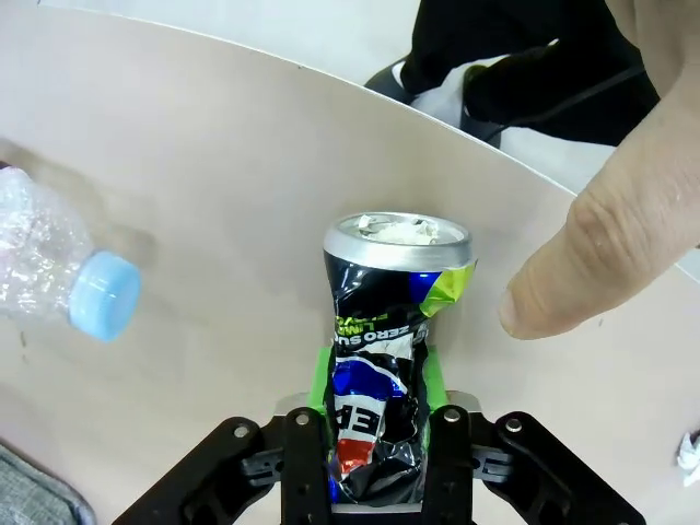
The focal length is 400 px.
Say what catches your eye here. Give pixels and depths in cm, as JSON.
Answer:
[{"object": "crumpled can", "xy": [383, 329], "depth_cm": 12.0}, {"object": "blue cap", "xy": [104, 296], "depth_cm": 11.4}]

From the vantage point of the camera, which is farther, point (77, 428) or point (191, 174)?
point (77, 428)

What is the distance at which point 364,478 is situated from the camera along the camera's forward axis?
4.73 inches

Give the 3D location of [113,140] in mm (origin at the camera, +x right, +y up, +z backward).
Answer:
(-99, 52, -136)

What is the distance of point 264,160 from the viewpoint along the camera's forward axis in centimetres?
14.2

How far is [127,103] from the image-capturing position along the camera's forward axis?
13.2cm

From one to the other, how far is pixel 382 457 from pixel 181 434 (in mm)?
116

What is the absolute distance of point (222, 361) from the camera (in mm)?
166

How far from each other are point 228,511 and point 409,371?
70 mm

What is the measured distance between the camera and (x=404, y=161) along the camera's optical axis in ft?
0.475

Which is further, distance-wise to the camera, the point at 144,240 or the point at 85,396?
the point at 85,396

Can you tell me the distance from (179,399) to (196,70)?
0.147 meters

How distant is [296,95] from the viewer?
136mm

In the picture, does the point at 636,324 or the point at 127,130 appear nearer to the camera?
the point at 127,130

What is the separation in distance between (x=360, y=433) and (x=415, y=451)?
20 mm

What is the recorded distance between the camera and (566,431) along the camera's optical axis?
18.8 centimetres

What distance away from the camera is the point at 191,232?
0.149 metres

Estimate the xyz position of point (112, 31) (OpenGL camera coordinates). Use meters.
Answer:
(-0.102, 0.099, -0.122)
